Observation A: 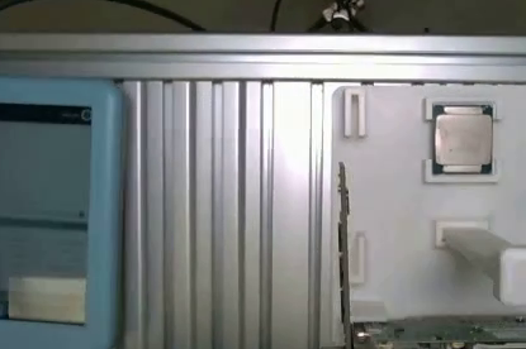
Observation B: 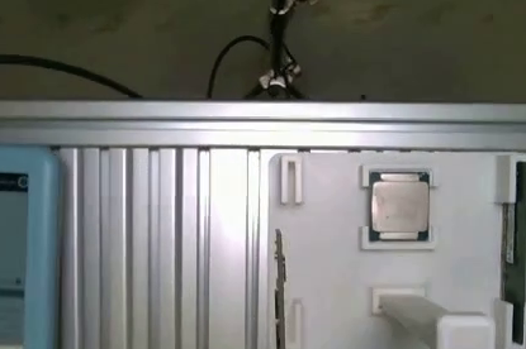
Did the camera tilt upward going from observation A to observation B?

yes

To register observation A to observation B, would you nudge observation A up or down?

down

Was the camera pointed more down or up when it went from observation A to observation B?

up

